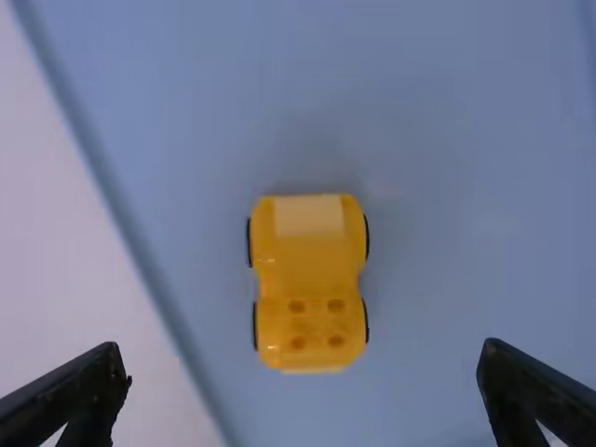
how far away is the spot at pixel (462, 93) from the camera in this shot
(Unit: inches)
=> 7.7 in
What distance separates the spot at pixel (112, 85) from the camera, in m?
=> 0.190 m
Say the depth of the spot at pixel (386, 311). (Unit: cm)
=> 21.9 cm
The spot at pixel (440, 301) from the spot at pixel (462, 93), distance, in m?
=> 0.119 m
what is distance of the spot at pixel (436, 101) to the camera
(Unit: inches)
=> 7.7 in
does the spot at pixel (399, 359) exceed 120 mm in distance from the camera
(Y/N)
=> Y
